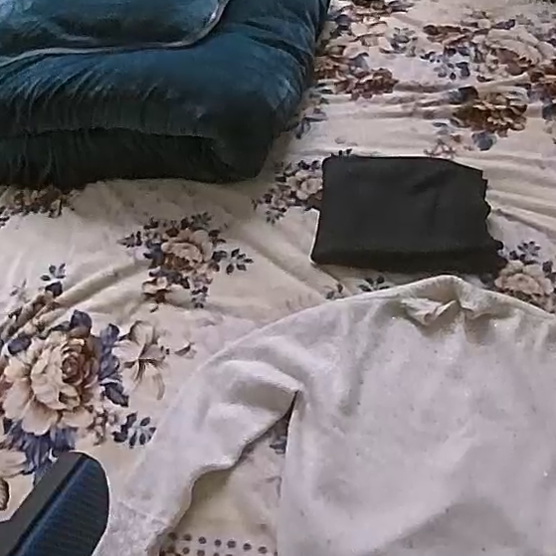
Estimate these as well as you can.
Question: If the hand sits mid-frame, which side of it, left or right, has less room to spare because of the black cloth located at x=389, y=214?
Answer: right

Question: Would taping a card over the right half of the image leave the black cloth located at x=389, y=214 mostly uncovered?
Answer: no

